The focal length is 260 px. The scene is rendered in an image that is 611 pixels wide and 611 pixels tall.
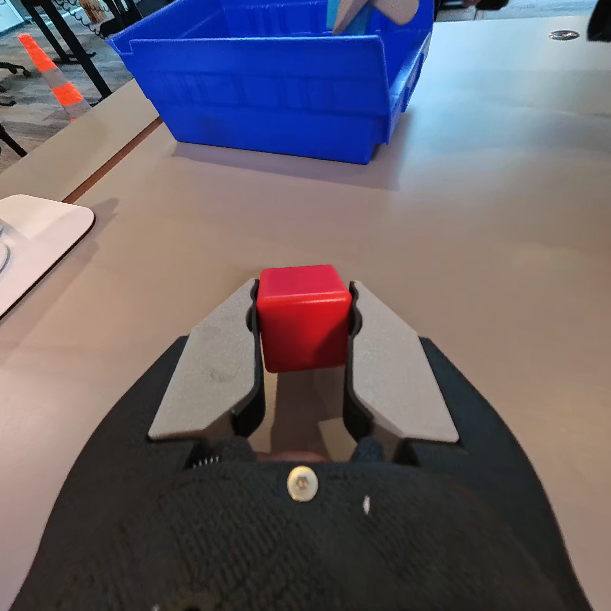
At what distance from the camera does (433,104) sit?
0.315 meters

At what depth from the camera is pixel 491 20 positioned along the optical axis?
16.41 inches

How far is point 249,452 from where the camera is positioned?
0.190 feet

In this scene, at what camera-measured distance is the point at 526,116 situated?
0.280 meters

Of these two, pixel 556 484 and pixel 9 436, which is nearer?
pixel 556 484

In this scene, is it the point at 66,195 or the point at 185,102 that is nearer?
the point at 185,102

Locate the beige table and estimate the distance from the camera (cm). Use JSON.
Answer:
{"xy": [463, 264], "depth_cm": 19.8}

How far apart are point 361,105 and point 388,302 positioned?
0.571ft

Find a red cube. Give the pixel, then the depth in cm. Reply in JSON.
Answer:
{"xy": [302, 317], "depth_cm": 11.0}

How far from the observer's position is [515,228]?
0.208 m

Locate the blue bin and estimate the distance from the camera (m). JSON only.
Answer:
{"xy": [264, 99], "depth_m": 0.250}

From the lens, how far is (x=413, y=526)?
0.146ft

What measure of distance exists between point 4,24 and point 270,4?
7.345 meters

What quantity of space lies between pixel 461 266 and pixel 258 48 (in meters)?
0.242

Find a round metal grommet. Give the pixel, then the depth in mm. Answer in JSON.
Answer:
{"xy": [563, 34], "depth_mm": 364}

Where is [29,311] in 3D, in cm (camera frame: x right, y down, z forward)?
(-24.5, 0.6, 22.8)

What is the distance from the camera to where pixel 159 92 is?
11.30 inches

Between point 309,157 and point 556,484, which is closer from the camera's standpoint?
point 556,484

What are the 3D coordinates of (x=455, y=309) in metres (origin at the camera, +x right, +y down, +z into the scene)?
(0.105, 0.003, 0.180)

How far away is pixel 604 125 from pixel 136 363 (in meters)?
0.484

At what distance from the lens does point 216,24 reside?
358mm
